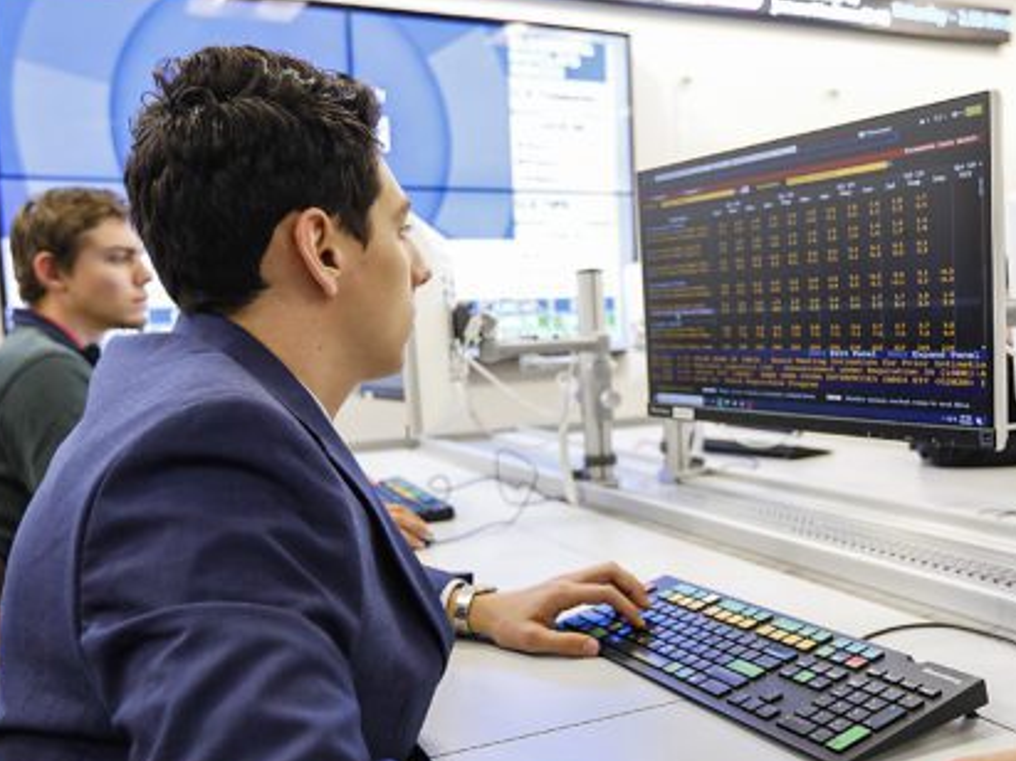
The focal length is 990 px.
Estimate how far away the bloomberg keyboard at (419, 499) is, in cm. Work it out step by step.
Opposite edges: (375, 482), (453, 518)
Physical span ≈ 15.7 cm
Span in pixels = √((453 - 375)² + (518 - 482)²) = 86 px
Distance from the camera = focal length × physical span / span in pixels = 990 × 15.7 / 86 = 180.7 cm
